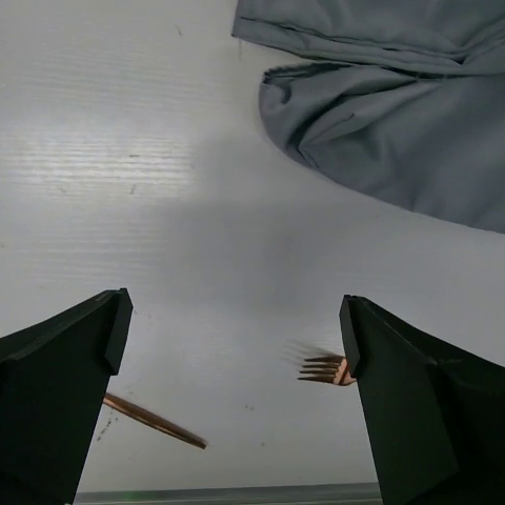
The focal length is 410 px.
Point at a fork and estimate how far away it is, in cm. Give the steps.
Position in the image: (329, 368)
Edges: (327, 382), (331, 354)
Apparent size = √((331 − 327)² + (382 − 354)²) = 28 px
True size ≈ 2.5 cm
Distance = focal length × true size / apparent size = 410 × 2.5 / 28 = 36.6 cm
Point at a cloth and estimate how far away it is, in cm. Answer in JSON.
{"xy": [444, 109], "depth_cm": 32.5}
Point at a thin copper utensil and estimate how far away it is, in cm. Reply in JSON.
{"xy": [136, 412], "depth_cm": 35.7}
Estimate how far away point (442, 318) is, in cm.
36.7
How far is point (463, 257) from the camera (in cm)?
35.3
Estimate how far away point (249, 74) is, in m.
0.31
